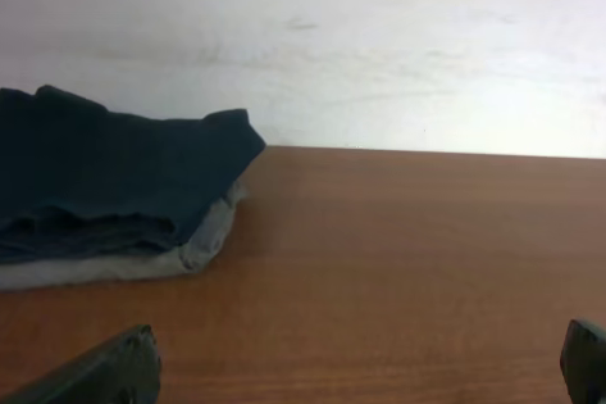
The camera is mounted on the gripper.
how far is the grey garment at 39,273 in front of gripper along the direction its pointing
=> 0.187 m.
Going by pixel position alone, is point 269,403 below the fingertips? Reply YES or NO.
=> YES.
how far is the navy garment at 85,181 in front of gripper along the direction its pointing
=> 0.258 m.
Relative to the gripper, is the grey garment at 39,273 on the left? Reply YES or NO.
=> YES.
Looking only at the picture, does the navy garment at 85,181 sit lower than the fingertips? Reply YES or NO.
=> NO.
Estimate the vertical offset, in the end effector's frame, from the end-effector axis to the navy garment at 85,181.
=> Down 0.074 m.
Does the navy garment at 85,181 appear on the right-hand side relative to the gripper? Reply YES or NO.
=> NO.
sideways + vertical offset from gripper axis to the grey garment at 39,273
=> Left 0.249 m / down 0.120 m.
